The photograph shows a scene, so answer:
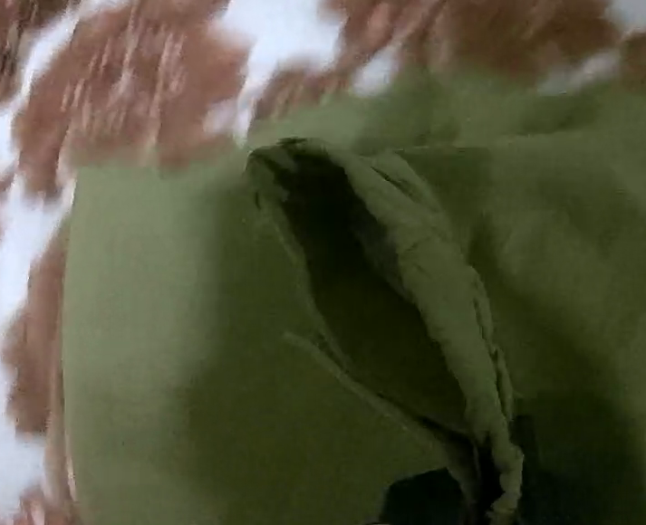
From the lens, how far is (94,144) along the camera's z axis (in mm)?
367

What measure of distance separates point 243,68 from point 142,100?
0.078m

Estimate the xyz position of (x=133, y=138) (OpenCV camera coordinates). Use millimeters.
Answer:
(-133, -83, 359)

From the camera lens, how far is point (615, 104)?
211mm

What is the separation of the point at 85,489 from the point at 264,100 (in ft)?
0.810

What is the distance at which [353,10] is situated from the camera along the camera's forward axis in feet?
1.185

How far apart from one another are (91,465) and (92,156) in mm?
234

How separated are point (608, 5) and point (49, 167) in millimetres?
420

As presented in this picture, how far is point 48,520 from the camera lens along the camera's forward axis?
0.760 feet

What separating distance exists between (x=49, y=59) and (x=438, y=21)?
328 mm

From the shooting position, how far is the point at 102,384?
20.8cm

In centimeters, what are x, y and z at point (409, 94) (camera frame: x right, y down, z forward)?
(3.7, -7.9, 24.9)

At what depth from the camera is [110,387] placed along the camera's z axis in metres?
0.206

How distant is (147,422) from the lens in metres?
0.195

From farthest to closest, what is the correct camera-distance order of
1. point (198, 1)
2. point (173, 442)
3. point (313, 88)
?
point (198, 1)
point (313, 88)
point (173, 442)

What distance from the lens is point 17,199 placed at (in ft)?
1.180

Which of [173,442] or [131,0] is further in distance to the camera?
[131,0]

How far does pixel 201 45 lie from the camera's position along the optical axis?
0.379 m

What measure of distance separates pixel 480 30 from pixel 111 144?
0.855 feet

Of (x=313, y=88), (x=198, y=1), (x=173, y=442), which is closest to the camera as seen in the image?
(x=173, y=442)

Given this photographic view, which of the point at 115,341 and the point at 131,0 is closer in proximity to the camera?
the point at 115,341

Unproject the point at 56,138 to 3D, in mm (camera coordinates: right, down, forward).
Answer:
(-207, -92, 380)
